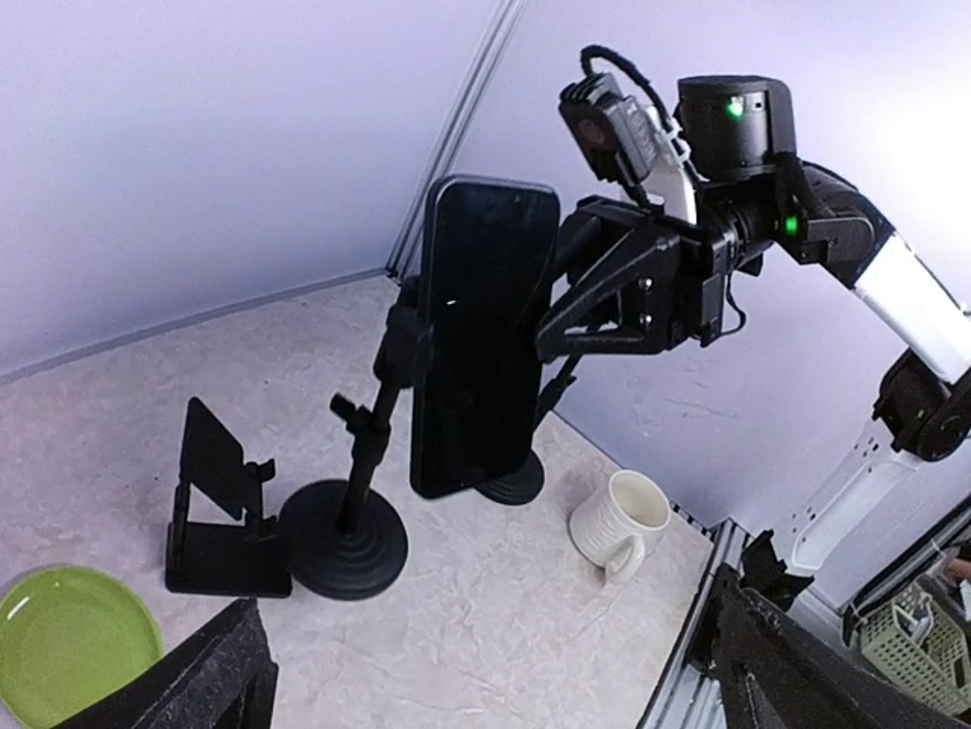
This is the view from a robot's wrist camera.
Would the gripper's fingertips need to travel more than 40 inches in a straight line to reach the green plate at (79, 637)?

No

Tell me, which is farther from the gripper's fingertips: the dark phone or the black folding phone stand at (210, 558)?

The black folding phone stand

